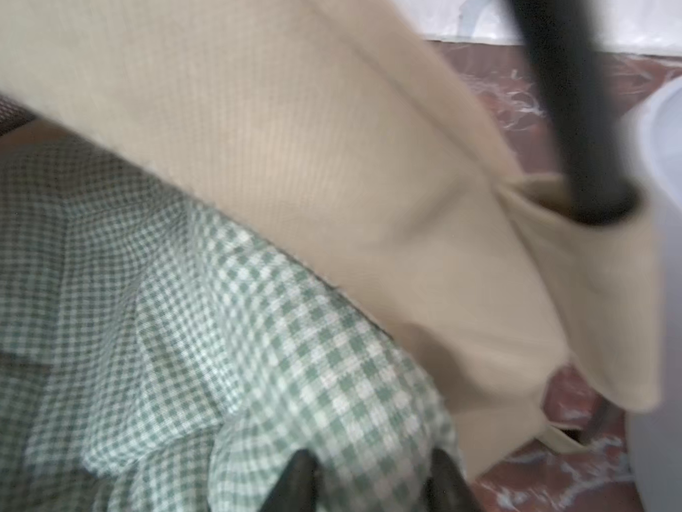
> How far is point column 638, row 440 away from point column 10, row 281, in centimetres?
Around 35.9 cm, point to point.
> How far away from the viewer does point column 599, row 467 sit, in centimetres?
Its depth is about 16.8 cm.
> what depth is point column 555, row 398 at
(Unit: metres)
Roughly 0.187 m.
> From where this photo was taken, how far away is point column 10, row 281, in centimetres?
Maybe 21.0 cm.
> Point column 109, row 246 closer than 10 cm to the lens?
nope
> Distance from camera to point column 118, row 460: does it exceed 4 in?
yep
